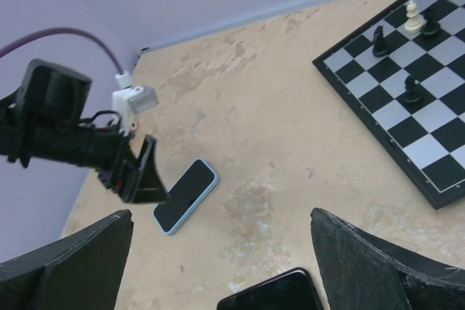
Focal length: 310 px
The gap from the gripper tips to the phone at (274, 309) is around 31.8 cm.
The forward offset of the light blue case at (217, 178) from the gripper's fingertips along the gripper's axis is 31.0 cm.
To be in line with the light blue case at (217, 178), the fingertips should slide 0.6 cm to the left.
